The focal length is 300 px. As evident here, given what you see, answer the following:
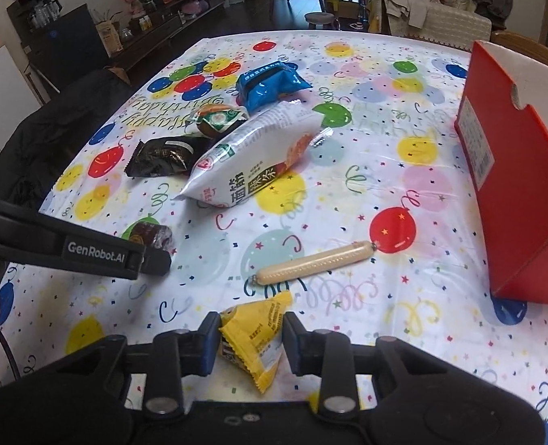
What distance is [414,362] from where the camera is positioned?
74 mm

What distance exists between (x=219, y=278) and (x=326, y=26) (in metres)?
2.994

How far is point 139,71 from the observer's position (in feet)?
7.264

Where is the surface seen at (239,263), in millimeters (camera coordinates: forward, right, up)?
(211, -24, -29)

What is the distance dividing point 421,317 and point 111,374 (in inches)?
6.94

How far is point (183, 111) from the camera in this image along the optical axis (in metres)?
0.349

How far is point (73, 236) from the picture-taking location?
97 millimetres

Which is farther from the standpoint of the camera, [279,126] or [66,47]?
[66,47]

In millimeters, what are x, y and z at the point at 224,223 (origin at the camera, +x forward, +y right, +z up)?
(233, -38, -1)

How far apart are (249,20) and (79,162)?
3368 millimetres

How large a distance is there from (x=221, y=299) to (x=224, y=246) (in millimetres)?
41

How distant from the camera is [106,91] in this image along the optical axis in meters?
0.495

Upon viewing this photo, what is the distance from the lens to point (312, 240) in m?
0.215

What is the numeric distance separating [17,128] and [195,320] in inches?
19.26

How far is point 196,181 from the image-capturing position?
0.634 feet

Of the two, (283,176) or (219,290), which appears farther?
(283,176)

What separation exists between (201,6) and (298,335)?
396.7 centimetres

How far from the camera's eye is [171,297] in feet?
0.656

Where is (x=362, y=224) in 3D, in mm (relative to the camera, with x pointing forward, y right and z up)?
(219, 66, -1)

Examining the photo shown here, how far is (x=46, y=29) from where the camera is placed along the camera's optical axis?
1.227m

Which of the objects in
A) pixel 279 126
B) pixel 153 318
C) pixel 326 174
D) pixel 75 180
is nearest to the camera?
pixel 153 318

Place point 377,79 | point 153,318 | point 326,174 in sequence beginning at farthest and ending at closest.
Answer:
point 377,79 > point 326,174 > point 153,318
